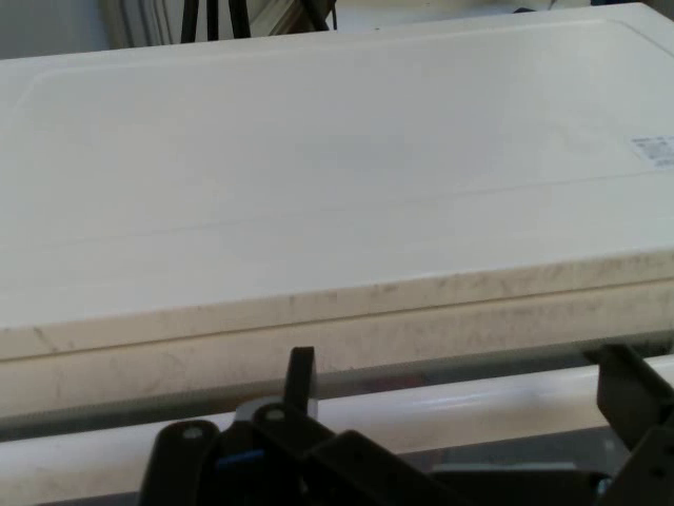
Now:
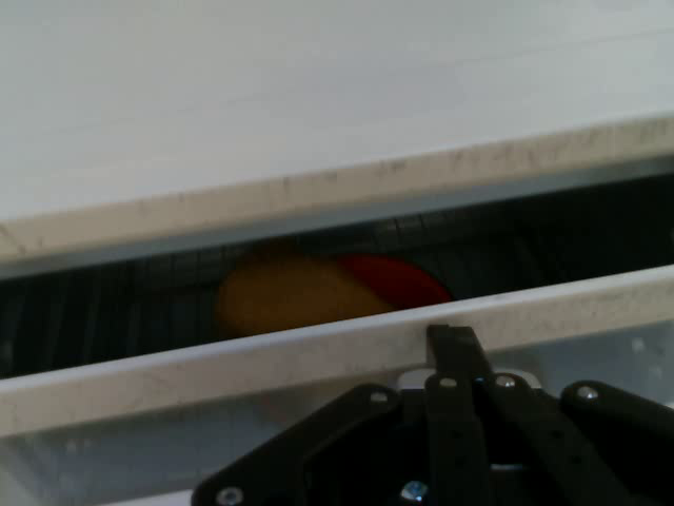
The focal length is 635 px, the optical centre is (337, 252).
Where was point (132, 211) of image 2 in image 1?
[155, 320]
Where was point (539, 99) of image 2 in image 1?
[513, 234]
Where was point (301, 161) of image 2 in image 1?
[306, 281]
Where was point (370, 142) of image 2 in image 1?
[366, 266]
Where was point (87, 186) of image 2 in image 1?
[117, 295]
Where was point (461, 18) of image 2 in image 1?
[448, 153]
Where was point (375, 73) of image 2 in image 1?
[372, 200]
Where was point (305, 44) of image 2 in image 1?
[311, 169]
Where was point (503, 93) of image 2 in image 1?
[482, 227]
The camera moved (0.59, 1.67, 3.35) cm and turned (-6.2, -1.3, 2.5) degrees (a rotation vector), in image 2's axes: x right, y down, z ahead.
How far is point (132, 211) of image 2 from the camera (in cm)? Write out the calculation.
Match in image 1: (155, 320)
Lens distortion: small
With the camera's turn undone = (155, 320) rotated by (6.2, 1.3, -2.5) degrees = (173, 258)
Parallax in y = 258 - 211 = 47 px
Pixels from centre = 258 - 252 = 6 px
Depth = (focal length · move down - pixels from centre · move ahead) / parallax = (635 · 1.67 - 6 · 3.35) / 47 = (1060.45 - 20.1) / 47 = 1040.35 / 47 = 22.1 cm
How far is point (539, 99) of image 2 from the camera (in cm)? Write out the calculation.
Match in image 1: (513, 234)
Lens distortion: small
With the camera's turn undone = (513, 234) rotated by (6.2, 1.3, -2.5) degrees = (528, 156)
Parallax in y = 156 - 99 = 57 px
Pixels from centre = 156 - 252 = -96 px
Depth = (focal length · move down - pixels from centre · move ahead) / parallax = (635 · 1.67 - (-96) · 3.35) / 57 = (1060.45 - (-321.6)) / 57 = 1382.05 / 57 = 24.2 cm
